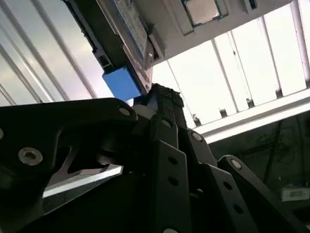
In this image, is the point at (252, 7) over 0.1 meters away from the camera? Yes
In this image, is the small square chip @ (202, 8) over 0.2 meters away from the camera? Yes
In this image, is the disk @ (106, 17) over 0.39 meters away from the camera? No
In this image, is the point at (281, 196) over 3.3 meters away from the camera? No
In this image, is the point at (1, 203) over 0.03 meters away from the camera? Yes
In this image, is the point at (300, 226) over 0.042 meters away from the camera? Yes
